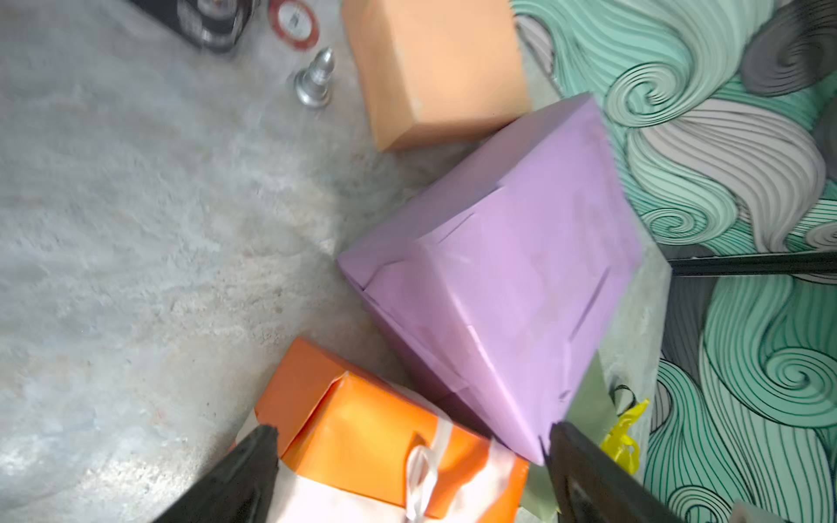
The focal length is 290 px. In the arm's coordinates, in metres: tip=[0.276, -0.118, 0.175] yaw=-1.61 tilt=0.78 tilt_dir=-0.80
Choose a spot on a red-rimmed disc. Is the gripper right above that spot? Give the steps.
Red-rimmed disc: pixel (292, 20)
Going straight down, the gripper lands at: (348, 386)
Offset right in the picture ≈ -0.007 m
Offset up in the picture ≈ 0.255 m
Picture right, in the arm's axes = (cos(yaw), sin(yaw)) = (cos(-1.61), sin(-1.61)) = (-0.039, -0.999)
Picture up, in the arm's axes = (-sin(yaw), cos(yaw)) = (0.999, -0.039)
Move = offset right · picture right + offset up · picture up = -0.007 · (-0.039, -0.999) + 0.255 · (0.999, -0.039) = (0.255, -0.003) m
New position = tip + move = (0.276, -0.118) + (0.255, -0.003) = (0.531, -0.121) m
Length of the move = √(0.255² + (-0.003)²) = 0.255 m
Lined up (within 0.02 m)? 0.255 ≥ 0.02, so no
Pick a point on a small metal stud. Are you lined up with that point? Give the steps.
Small metal stud: pixel (314, 84)
Going straight down, the gripper lands at: (348, 386)
Offset right in the picture ≈ 0.004 m
Offset up in the picture ≈ 0.192 m
Picture right, in the arm's axes = (cos(yaw), sin(yaw)) = (cos(-1.61), sin(-1.61)) = (-0.039, -0.999)
Picture up, in the arm's axes = (-sin(yaw), cos(yaw)) = (0.999, -0.039)
Move = offset right · picture right + offset up · picture up = 0.004 · (-0.039, -0.999) + 0.192 · (0.999, -0.039) = (0.192, -0.011) m
New position = tip + move = (0.276, -0.118) + (0.192, -0.011) = (0.468, -0.129) m
Length of the move = √(0.192² + (-0.011)²) = 0.192 m
Lined up (within 0.02 m)? 0.192 ≥ 0.02, so no
